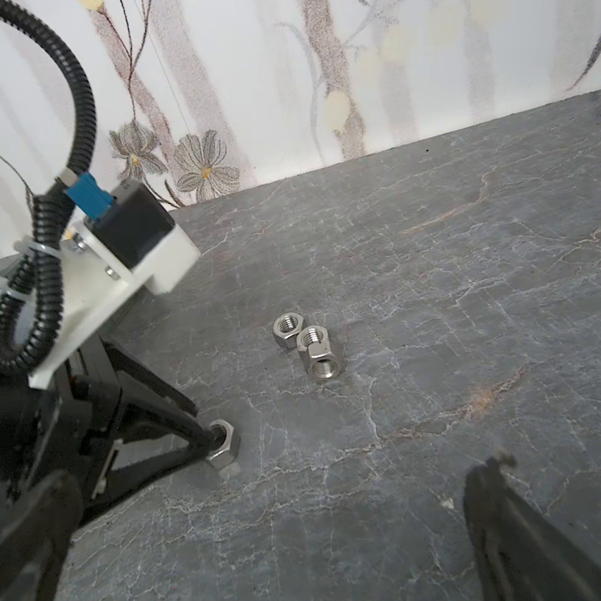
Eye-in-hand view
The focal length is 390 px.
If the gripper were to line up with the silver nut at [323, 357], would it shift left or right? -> Right
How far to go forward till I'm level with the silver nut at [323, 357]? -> 15.0 cm
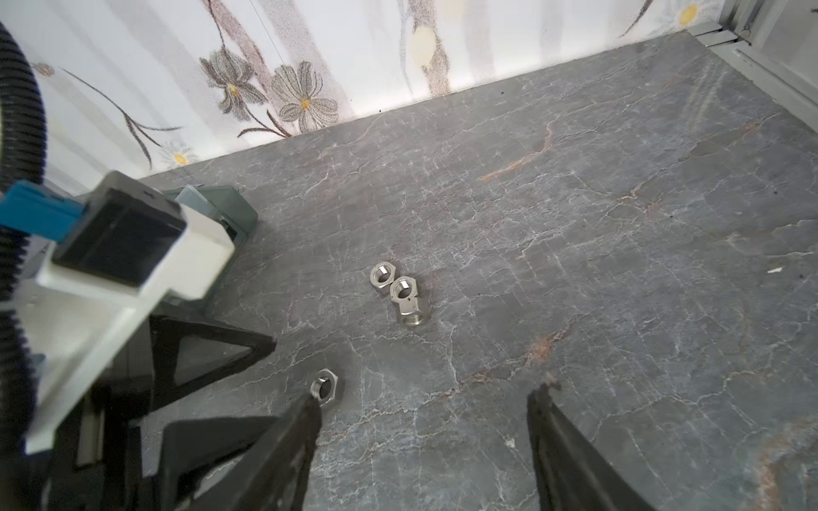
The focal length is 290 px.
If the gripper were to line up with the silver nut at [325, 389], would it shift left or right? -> Left
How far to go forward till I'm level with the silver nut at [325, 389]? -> 9.4 cm
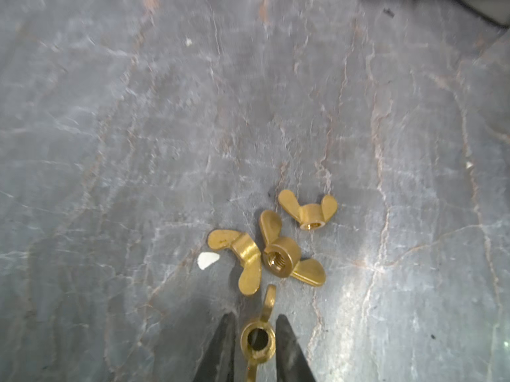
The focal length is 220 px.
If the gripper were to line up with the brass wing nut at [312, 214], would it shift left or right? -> Right
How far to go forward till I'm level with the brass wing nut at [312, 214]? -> 4.3 cm
